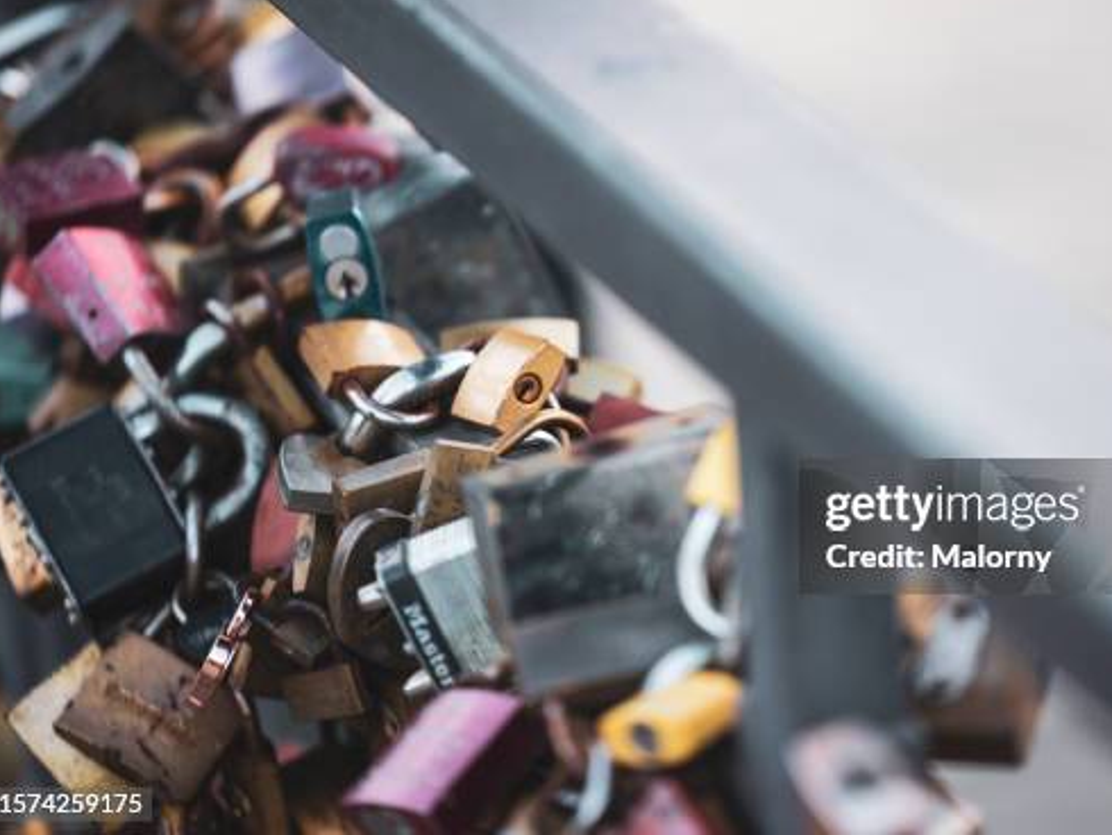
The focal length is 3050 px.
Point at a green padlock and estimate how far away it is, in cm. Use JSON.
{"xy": [343, 257], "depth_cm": 90.0}
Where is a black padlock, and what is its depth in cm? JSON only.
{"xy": [98, 516], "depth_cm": 86.5}
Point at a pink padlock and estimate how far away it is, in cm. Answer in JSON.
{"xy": [107, 289], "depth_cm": 95.9}
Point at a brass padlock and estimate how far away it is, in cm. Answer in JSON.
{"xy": [148, 718], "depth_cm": 81.1}
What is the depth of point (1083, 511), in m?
0.592
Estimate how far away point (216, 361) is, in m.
0.931
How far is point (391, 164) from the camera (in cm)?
101.6
